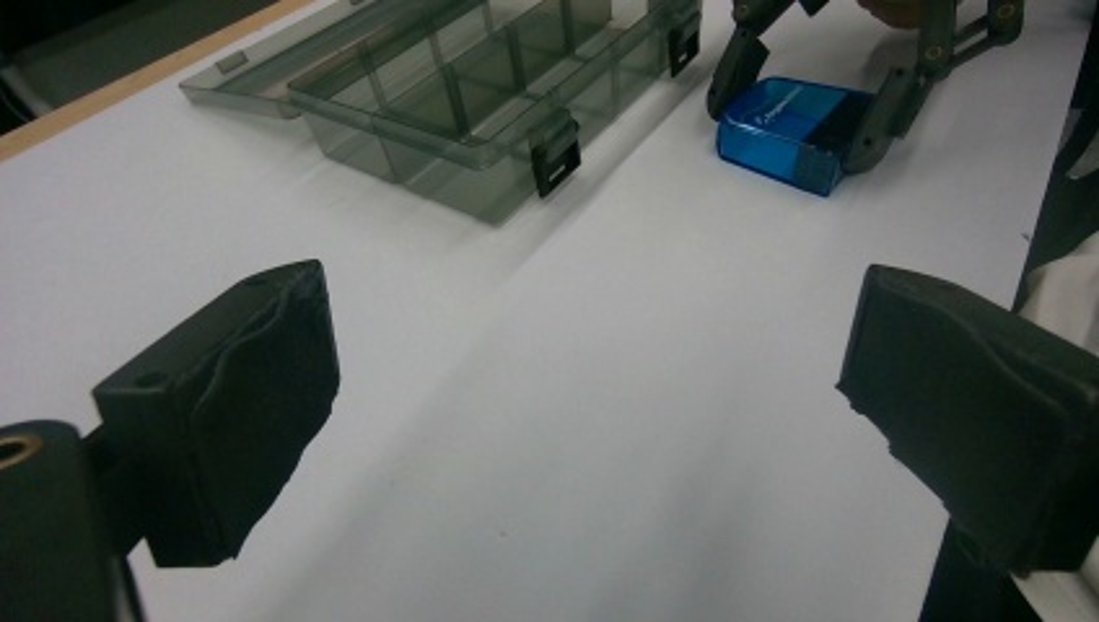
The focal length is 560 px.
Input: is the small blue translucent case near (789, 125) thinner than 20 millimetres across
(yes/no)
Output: No.
